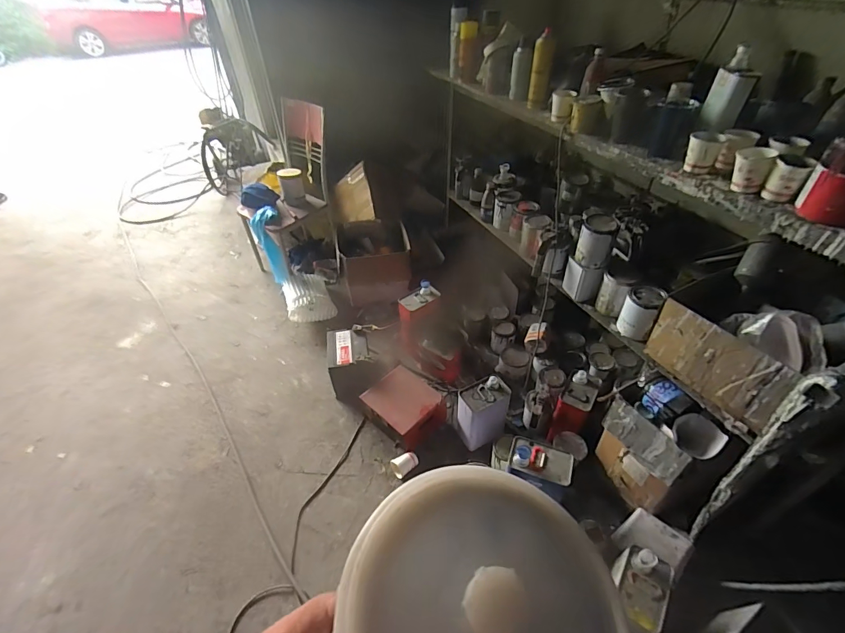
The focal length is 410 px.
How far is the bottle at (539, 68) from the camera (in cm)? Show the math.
Edges: (548, 27), (534, 108)
Actual span ≈ 26.7 cm
Span in the image = √((548 − 534)² + (108 − 27)²) = 82 px
Distance = focal length × actual span ÷ span in the image = 410 × 26.7 ÷ 82 = 133.5 cm
